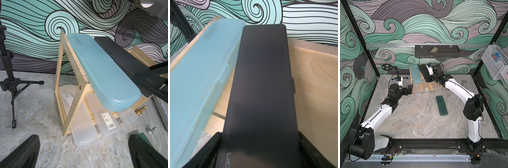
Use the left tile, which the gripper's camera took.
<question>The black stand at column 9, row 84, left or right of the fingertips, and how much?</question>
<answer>0.219 metres to the left</answer>
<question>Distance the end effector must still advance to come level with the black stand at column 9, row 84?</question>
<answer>0.187 metres</answer>
